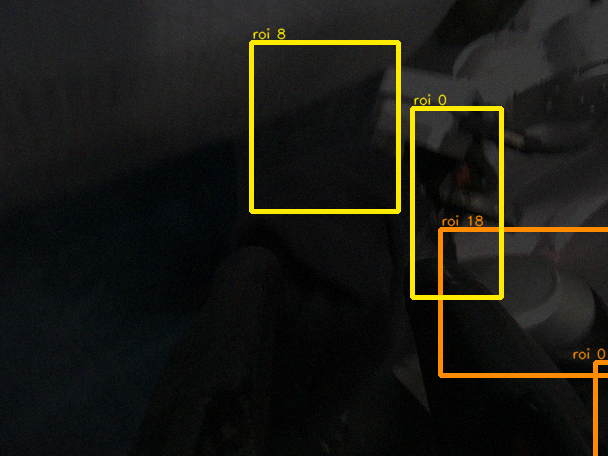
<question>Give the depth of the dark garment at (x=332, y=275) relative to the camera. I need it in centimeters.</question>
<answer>11.5 cm</answer>
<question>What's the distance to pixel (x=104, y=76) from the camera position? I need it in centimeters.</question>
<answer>14.8 cm</answer>
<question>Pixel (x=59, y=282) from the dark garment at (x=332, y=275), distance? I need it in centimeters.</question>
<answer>21.3 cm</answer>
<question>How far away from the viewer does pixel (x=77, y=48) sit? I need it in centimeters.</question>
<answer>13.1 cm</answer>
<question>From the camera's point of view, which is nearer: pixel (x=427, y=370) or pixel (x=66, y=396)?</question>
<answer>pixel (x=427, y=370)</answer>
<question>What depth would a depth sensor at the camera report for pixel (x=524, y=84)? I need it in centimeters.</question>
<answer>22.3 cm</answer>
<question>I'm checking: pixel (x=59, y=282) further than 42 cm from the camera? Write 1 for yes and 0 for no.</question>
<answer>0</answer>
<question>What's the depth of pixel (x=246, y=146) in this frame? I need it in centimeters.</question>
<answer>28.4 cm</answer>
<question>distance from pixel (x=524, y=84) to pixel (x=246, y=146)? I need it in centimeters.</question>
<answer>18.3 cm</answer>
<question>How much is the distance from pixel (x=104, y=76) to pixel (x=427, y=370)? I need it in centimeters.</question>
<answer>15.2 cm</answer>
